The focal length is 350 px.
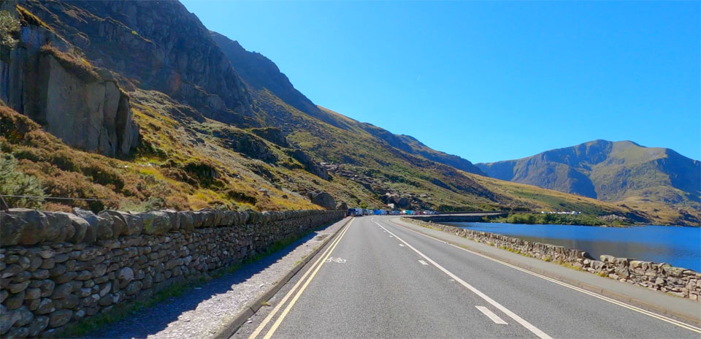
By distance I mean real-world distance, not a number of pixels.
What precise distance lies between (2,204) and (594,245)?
223 feet

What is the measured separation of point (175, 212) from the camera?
27.4 feet

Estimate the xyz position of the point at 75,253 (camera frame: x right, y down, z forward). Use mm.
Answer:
(-4060, 1235, 5199)

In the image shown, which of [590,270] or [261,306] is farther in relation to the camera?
[590,270]

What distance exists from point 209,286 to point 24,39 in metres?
19.4

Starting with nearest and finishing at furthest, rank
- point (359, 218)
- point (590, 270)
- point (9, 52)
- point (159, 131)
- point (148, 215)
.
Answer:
point (148, 215), point (590, 270), point (9, 52), point (159, 131), point (359, 218)

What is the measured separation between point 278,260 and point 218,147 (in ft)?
191

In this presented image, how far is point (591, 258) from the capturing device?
1435 cm

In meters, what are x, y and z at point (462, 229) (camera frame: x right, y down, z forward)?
(10.59, 5.69, 33.25)

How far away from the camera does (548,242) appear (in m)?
53.5

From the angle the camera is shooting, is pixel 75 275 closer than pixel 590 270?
Yes

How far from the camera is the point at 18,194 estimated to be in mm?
8180

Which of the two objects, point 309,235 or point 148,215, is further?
point 309,235

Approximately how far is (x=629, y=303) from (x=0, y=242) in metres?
12.8

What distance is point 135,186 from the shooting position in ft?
50.3

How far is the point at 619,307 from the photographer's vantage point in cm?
859

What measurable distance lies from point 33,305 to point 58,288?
362 mm

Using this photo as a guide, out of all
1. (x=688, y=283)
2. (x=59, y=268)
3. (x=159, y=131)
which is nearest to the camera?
(x=59, y=268)

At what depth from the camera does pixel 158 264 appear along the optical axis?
7.63m

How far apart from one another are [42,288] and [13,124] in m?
12.5

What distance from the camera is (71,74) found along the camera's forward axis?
19859 mm

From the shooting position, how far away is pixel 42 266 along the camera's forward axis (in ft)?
15.4

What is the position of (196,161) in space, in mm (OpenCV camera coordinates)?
(-12366, -672, 28188)
